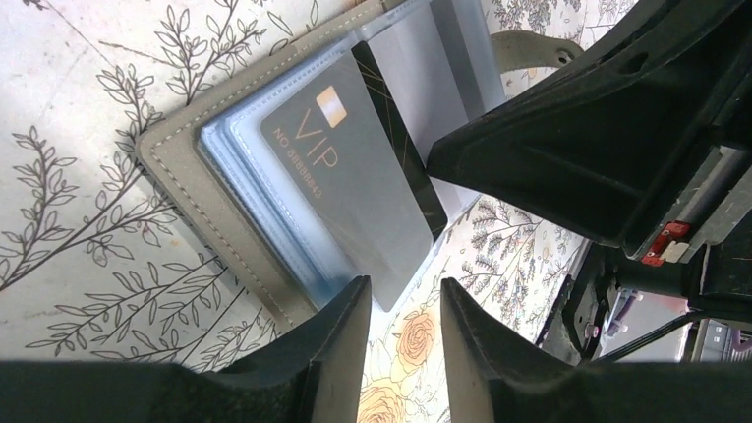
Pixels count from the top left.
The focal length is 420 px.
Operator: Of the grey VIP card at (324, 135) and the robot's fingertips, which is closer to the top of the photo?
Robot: The grey VIP card at (324, 135).
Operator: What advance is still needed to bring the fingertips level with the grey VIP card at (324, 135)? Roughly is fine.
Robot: Around 3 cm.
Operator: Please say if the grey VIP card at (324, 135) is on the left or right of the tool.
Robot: Left.
